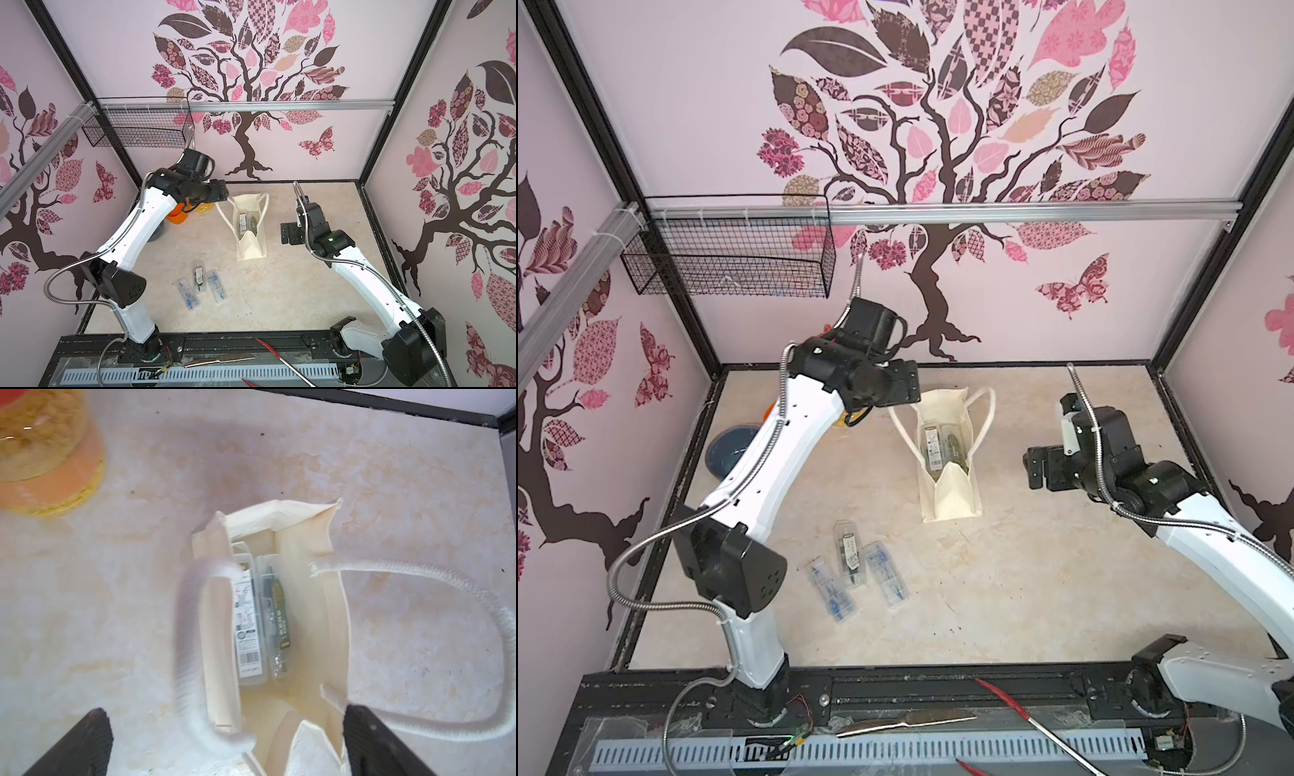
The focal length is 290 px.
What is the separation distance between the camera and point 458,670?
20.95 inches

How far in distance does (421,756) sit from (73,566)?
551 mm

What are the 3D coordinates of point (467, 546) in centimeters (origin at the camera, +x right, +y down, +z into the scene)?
(36.3, -6.2, 55.8)

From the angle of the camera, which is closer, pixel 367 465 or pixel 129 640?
pixel 129 640

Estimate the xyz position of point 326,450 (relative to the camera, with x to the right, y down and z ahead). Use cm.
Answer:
(10.3, -19.4, 46.0)

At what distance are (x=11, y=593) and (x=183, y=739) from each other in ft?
0.82

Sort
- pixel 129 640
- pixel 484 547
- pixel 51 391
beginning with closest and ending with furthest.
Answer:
pixel 51 391 < pixel 129 640 < pixel 484 547

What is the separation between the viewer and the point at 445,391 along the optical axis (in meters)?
0.55

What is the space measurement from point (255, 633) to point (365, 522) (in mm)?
277

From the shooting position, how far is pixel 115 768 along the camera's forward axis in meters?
0.32

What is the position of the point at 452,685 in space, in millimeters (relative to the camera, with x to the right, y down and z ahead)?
(310, 154, 524)

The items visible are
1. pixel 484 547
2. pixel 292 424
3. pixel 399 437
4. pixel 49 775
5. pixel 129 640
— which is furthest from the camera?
pixel 484 547

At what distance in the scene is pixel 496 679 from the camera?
1.842 ft

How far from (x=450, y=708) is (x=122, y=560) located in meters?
0.54

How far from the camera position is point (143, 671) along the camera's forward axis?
33.7 centimetres

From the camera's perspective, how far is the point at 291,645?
0.33 metres

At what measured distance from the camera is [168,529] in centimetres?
36.0

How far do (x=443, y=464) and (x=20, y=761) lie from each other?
732mm

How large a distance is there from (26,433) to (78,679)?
240mm

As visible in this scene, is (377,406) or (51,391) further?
(377,406)

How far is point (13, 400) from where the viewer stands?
0.16 m

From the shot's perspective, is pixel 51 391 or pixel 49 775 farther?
pixel 51 391

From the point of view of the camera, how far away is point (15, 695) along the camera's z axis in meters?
0.29
